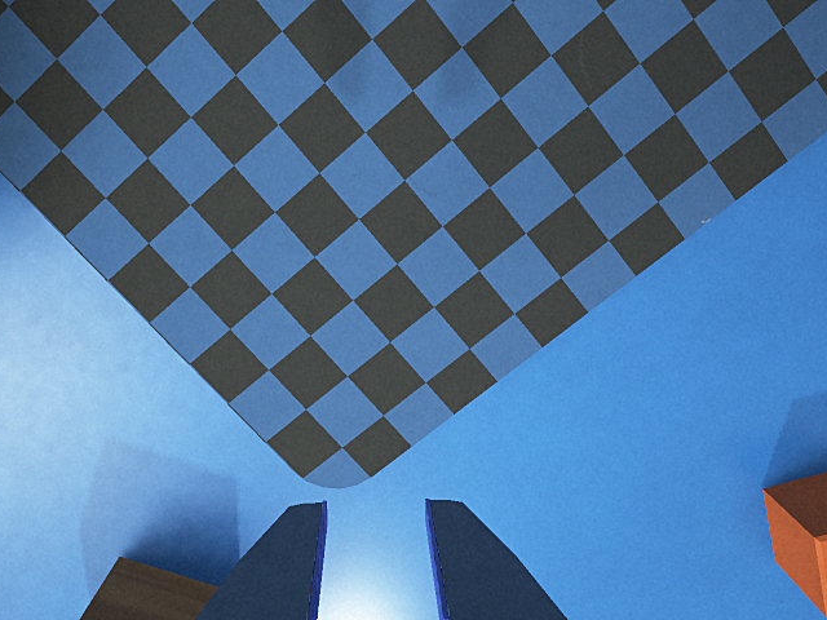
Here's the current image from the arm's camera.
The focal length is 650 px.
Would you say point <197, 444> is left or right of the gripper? left
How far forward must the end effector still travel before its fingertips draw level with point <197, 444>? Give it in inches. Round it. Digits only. 3
